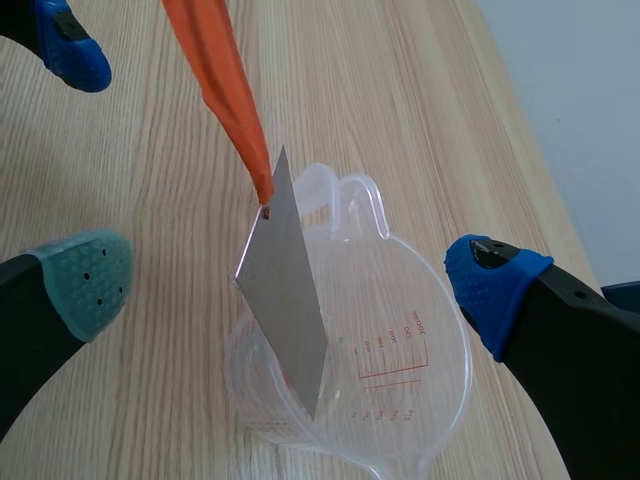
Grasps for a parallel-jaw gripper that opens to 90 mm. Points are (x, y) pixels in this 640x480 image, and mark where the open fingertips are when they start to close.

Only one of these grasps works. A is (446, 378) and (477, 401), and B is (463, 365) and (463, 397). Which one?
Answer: A

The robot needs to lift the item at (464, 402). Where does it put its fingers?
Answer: [[432, 384], [487, 419]]

